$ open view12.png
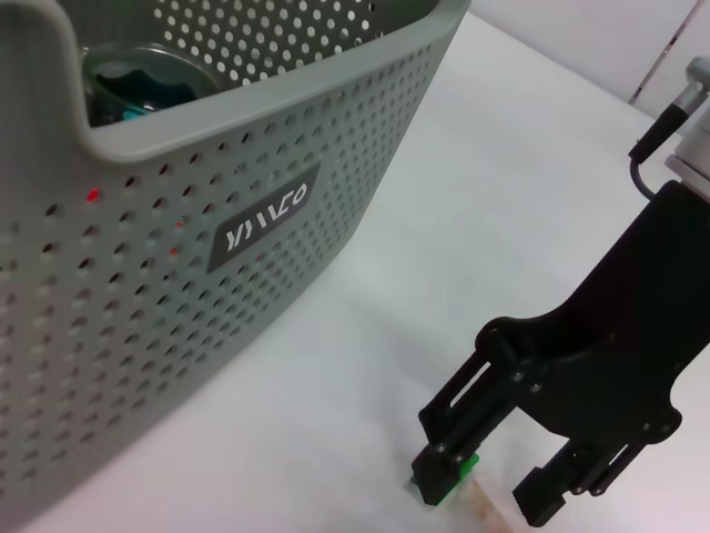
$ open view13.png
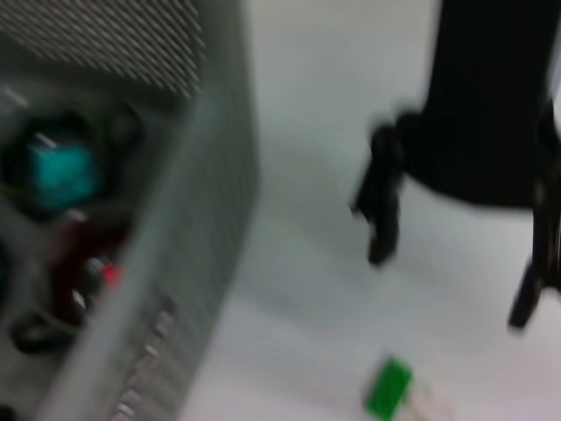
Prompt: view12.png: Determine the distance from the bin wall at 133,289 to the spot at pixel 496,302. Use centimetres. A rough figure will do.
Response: 27 centimeters

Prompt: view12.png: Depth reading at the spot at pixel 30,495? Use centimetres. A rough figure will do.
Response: 21 centimeters

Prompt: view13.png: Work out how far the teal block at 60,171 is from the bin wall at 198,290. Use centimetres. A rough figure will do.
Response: 16 centimeters

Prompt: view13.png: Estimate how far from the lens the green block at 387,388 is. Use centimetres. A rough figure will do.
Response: 31 centimeters

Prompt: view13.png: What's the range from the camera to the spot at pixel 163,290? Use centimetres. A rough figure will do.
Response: 20 centimeters

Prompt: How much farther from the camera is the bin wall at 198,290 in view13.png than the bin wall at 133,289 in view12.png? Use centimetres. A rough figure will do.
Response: 7 centimeters

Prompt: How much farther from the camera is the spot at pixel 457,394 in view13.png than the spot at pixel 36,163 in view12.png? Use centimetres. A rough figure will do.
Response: 19 centimeters

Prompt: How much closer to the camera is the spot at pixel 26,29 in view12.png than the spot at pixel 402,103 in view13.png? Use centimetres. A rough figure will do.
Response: 30 centimeters

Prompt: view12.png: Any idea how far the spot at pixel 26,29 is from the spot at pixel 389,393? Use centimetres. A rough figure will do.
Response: 25 centimeters

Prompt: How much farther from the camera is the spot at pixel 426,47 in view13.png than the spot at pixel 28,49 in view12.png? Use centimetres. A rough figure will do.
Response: 32 centimeters

